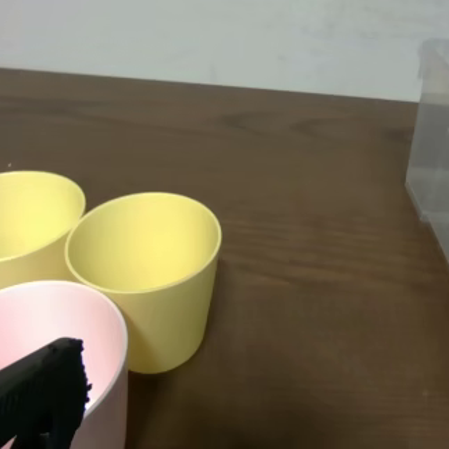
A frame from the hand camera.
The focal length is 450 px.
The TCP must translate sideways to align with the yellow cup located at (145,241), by 8.9 cm to the left.
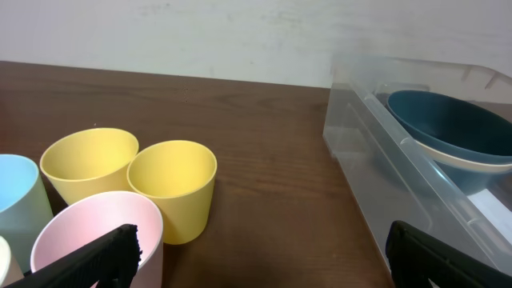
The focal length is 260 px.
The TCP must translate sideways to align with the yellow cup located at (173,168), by 8.9 cm to the left.
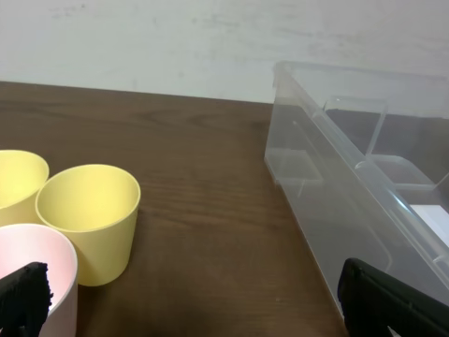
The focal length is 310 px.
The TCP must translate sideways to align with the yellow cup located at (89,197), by 8.9 cm to the left.
